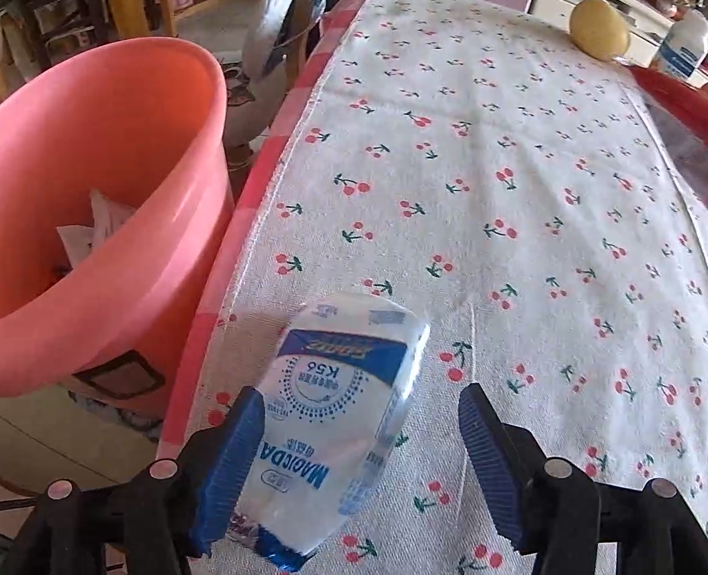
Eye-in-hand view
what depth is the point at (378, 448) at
Around 110 mm.
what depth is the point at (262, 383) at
Around 123 mm.
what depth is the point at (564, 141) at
Around 233 mm.
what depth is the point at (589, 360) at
Around 155 mm.
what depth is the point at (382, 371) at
Around 120 mm.
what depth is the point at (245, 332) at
Around 151 mm.
